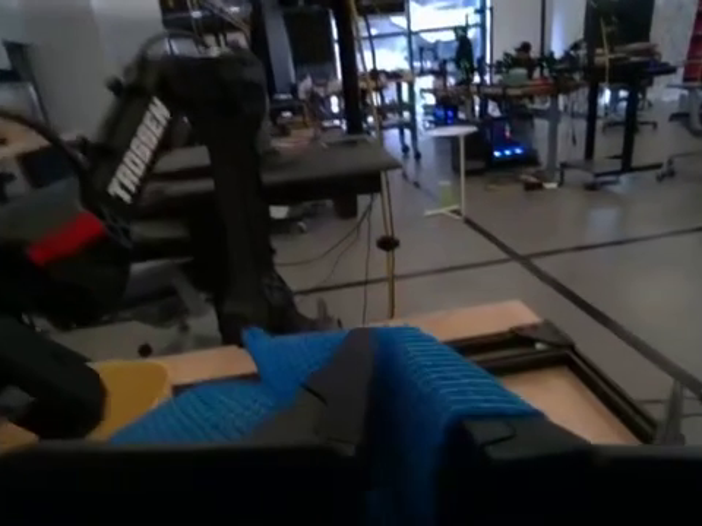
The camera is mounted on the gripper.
The point at <505, 252> has a depth from the camera of 2.9 meters.
The depth of the point at <480, 332> is 0.7 meters.
Ranking the point at <433, 218> and the point at <332, 393> by depth, the farther comes out as the point at <433, 218>.
In the depth comparison of the point at <682, 180> and the point at <351, 285>, the closer one is the point at <351, 285>.
The distance between the camera and the point at <356, 75> comes out to 1.3 meters.
The real-world distance between the point at <480, 332> and the point at <505, 252> is approximately 2.4 meters.
